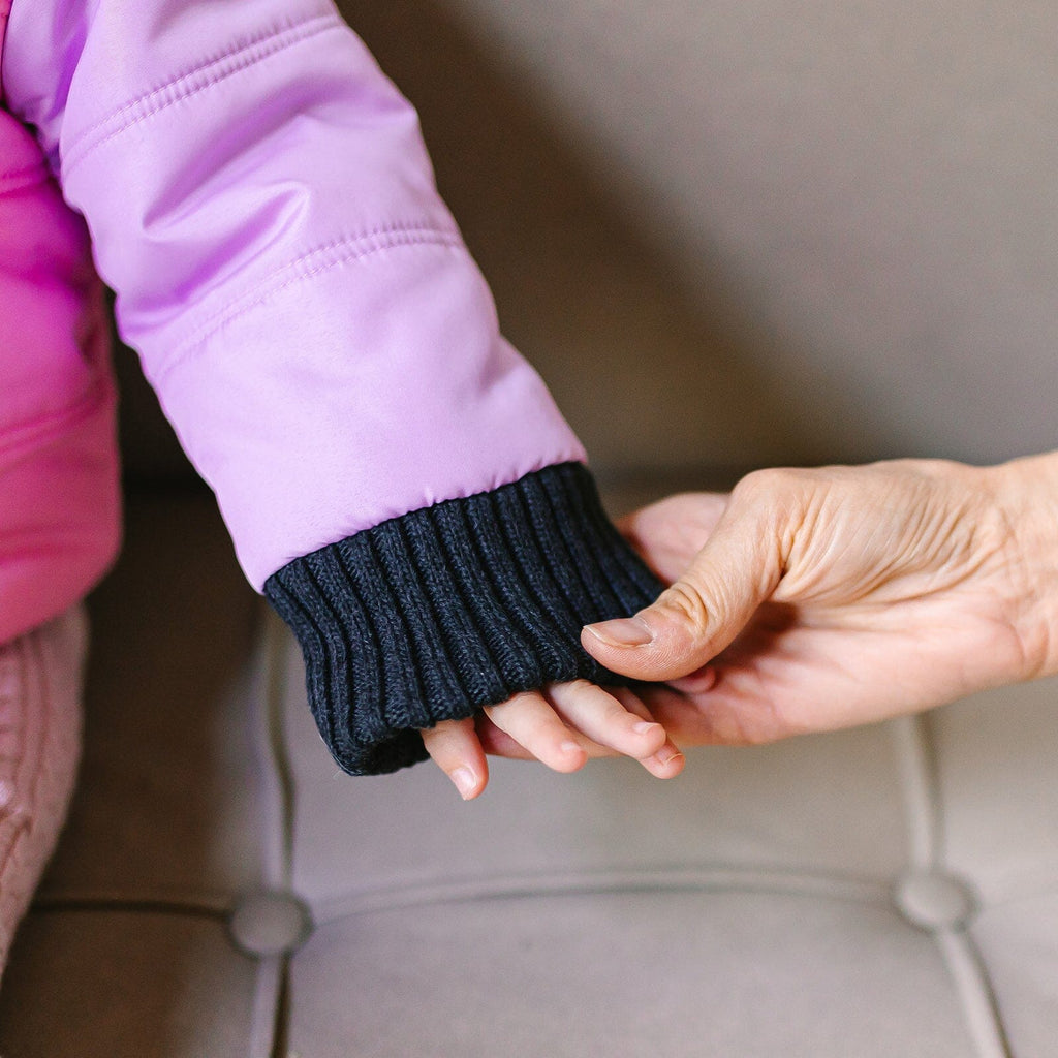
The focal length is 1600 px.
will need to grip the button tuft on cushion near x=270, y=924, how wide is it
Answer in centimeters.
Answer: 2.5 centimeters
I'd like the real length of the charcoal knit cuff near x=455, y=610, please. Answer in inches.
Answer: 3.7 inches
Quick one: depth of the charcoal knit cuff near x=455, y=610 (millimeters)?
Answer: 443 millimeters
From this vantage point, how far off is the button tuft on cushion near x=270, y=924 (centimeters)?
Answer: 48.3 centimeters
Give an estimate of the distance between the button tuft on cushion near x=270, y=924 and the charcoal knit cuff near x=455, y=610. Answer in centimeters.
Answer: 11.9 centimeters
